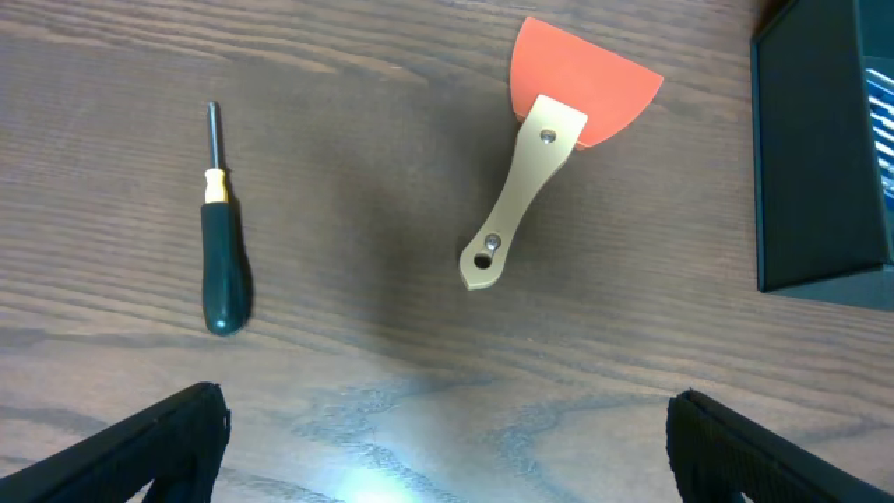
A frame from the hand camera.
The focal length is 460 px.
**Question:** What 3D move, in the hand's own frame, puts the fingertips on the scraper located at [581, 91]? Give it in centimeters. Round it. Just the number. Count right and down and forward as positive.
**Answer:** [+8, -4, +23]

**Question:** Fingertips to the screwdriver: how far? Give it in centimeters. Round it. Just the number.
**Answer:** 20

